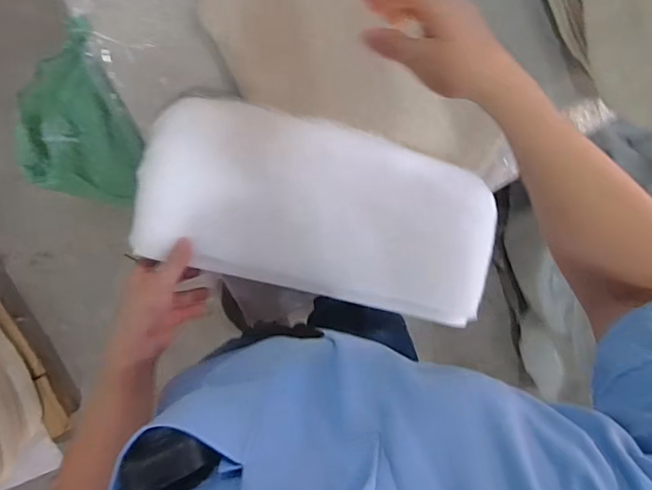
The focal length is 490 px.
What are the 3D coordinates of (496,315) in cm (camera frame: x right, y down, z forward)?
(52.0, 21.4, 150.0)

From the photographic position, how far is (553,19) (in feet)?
2.41

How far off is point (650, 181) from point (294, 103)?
3.287 feet

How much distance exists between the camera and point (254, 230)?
63.5cm

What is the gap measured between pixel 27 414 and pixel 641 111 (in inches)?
54.47

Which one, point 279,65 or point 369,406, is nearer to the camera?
point 369,406

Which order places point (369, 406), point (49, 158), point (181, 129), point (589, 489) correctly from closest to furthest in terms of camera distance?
point (589, 489), point (369, 406), point (181, 129), point (49, 158)

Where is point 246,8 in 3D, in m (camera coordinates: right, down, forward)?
(-0.107, -0.319, 0.664)

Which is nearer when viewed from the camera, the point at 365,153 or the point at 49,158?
the point at 365,153

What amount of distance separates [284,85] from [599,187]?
441 mm

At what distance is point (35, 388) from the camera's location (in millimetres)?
1225

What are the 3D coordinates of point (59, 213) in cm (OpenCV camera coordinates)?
(-72.1, -8.5, 132.7)

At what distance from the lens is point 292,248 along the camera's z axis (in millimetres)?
652

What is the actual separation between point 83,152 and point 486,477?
746mm

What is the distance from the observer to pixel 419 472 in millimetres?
257

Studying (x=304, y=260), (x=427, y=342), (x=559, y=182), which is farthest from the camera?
(x=427, y=342)

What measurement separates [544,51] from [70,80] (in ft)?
2.36

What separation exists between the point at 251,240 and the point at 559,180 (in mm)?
370

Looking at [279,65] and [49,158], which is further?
[49,158]

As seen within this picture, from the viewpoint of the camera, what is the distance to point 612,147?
4.415 feet

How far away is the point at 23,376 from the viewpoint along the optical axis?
1206 mm

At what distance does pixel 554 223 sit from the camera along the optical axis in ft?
1.40

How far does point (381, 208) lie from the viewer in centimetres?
67.9
